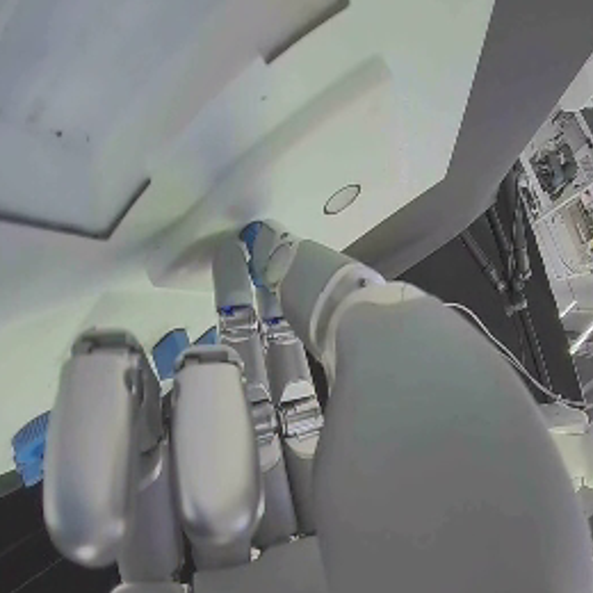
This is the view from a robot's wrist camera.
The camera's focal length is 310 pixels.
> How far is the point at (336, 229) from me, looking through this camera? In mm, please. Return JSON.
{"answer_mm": 199}
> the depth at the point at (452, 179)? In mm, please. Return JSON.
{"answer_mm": 247}
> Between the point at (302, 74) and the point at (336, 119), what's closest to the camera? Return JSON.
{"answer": "point at (302, 74)"}
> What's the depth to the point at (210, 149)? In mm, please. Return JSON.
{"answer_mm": 87}
